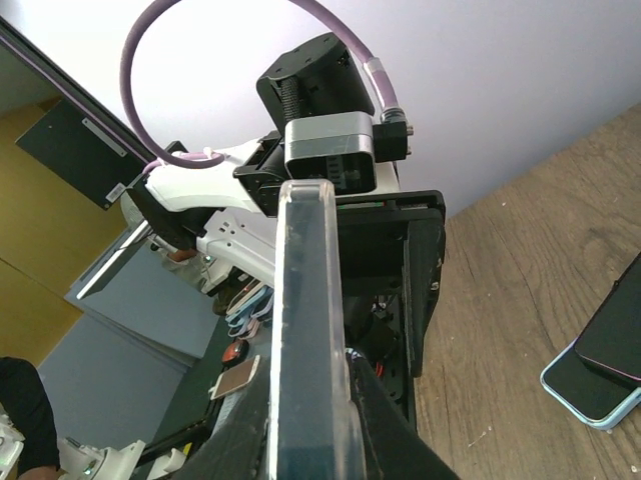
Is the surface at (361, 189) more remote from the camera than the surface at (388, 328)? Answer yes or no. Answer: No
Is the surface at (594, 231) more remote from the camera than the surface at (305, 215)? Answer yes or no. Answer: Yes
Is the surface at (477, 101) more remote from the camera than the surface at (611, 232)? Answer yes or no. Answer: Yes
